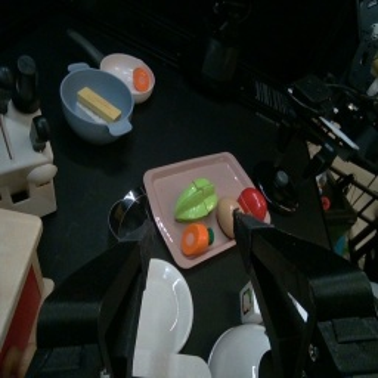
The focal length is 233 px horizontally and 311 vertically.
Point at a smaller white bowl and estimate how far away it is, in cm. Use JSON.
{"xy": [130, 77], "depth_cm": 59.6}
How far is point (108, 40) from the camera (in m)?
0.666
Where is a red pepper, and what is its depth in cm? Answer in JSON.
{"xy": [254, 203], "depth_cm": 44.9}
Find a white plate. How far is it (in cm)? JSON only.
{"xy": [166, 302], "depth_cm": 33.5}
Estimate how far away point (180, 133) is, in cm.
56.1
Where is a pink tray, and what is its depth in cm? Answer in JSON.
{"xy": [159, 186], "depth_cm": 45.5}
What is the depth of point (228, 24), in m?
0.602
